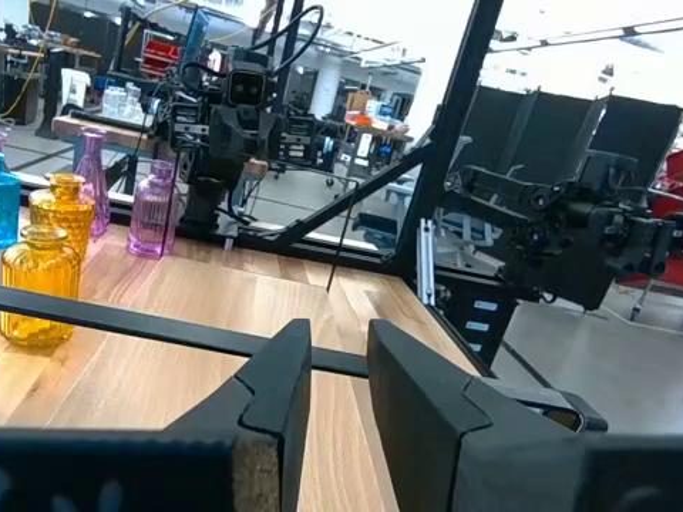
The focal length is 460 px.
<question>how far away is the point at (x=565, y=334) from the camera in this shot</question>
<answer>roughly 12.0 feet</answer>
<question>Looking at this photo, what's the depth of the point at (x=658, y=60)?</question>
<answer>roughly 13.4 feet</answer>
<question>Does the camera see the point at (x=407, y=178) from a shorter distance than the point at (x=22, y=30)? Return a boolean.</question>
<answer>true</answer>
<question>Judging by depth only, is the point at (x=678, y=349) nearer to the viewer than the point at (x=120, y=289)? Return a boolean.</question>
<answer>false</answer>
<question>Need depth of the point at (x=372, y=37) from the camera.</question>
<answer>roughly 13.8 feet</answer>
<question>What's the 3D distance the point at (x=22, y=30) to the point at (x=372, y=37)?</question>
<answer>roughly 11.3 feet</answer>
